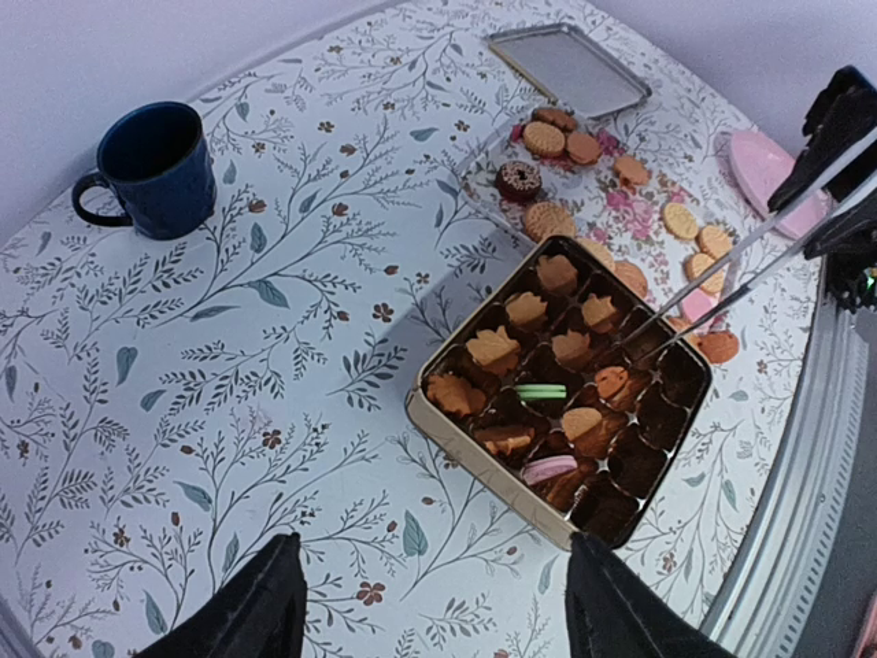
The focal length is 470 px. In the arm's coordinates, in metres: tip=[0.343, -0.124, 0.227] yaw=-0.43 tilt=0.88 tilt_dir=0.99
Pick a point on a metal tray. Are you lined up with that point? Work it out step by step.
Metal tray: at (665, 407)
Where the gripper would land if lowered straight down: (376, 533)
Error right in the picture ≈ 0.213 m
Error up in the picture ≈ 0.083 m
Picture right, in the arm's axes = (cos(yaw), sin(yaw)) = (cos(-0.43), sin(-0.43)) = (0.909, -0.417)
Picture up, in the arm's axes = (-sin(yaw), cos(yaw)) = (0.417, 0.909)
Move = error right × picture right + error up × picture up = 0.213 × (0.909, -0.417) + 0.083 × (0.417, 0.909) = (0.228, -0.013) m
New position = tip + move = (0.343, -0.124) + (0.228, -0.013) = (0.571, -0.137) m
Length of the move = √(0.228² + (-0.013)²) = 0.228 m
Lined up (within 0.02 m)? 0.228 ≥ 0.02, so no
